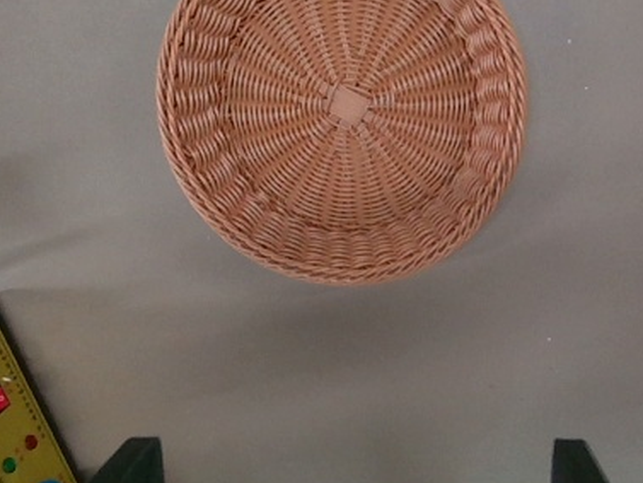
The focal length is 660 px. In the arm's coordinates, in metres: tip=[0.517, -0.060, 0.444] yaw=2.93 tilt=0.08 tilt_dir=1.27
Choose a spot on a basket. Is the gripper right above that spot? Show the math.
Basket: at (343, 96)
Where the gripper would land: (398, 179)
Gap right in the picture ≈ -0.045 m
Gap up in the picture ≈ 0.071 m
Picture right, in the arm's axes = (cos(yaw), sin(yaw)) = (cos(2.93), sin(2.93)) = (-0.978, 0.210)
Picture up, in the arm's axes = (-sin(yaw), cos(yaw)) = (-0.210, -0.978)
Move = gap right × picture right + gap up × picture up = -0.045 × (-0.978, 0.210) + 0.071 × (-0.210, -0.978) = (0.029, -0.079) m
Target = tip + move = (0.517, -0.060) + (0.029, -0.079) = (0.546, -0.139) m
Length of the move = √(0.029² + (-0.079)²) = 0.084 m
Lined up (within 0.02 m)? 0.084 ≥ 0.02, so no
